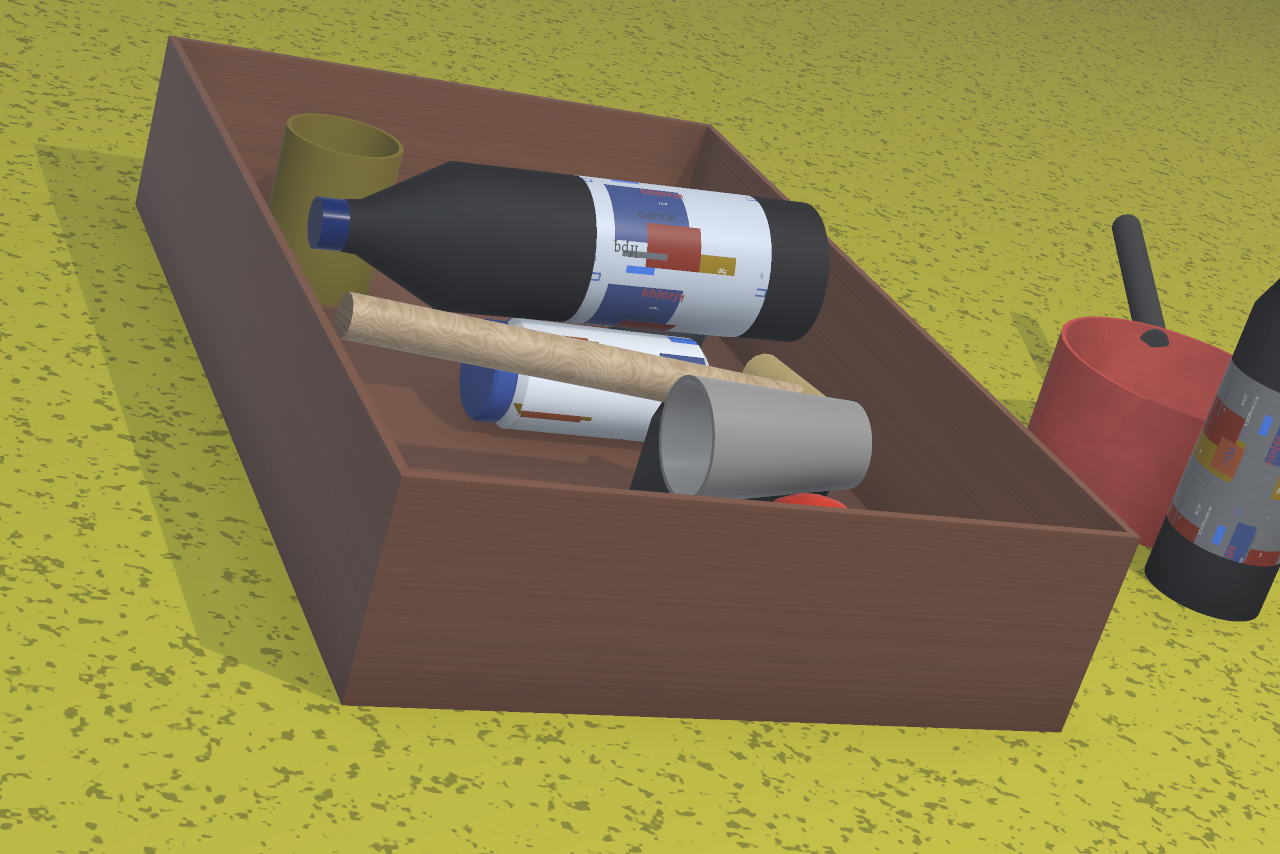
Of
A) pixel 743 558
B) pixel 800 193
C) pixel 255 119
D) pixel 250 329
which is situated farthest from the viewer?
pixel 800 193

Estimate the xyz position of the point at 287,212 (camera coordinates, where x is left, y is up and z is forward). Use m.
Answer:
(0.223, 0.136, 1.421)

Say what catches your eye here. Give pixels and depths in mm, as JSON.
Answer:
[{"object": "hammer", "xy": [538, 350], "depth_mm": 1205}, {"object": "bottle", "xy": [588, 250], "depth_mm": 1303}]

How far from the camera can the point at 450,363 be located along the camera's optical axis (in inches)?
55.54

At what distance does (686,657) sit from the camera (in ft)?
3.552

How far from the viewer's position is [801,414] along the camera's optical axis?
3.876 ft

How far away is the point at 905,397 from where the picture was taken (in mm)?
1356

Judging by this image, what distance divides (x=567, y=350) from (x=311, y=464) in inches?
6.95

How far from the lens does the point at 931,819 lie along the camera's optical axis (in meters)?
1.078

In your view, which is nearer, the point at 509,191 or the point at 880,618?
the point at 880,618

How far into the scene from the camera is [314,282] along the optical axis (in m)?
1.432

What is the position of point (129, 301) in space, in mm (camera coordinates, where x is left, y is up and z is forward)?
(311, 76, 1368)

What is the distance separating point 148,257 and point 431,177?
24.7 cm

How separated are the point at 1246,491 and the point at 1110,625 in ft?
0.390

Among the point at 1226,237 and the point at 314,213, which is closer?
the point at 314,213

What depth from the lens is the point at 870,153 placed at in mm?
2167

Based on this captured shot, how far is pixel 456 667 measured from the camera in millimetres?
1038

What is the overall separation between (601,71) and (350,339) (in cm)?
105.1
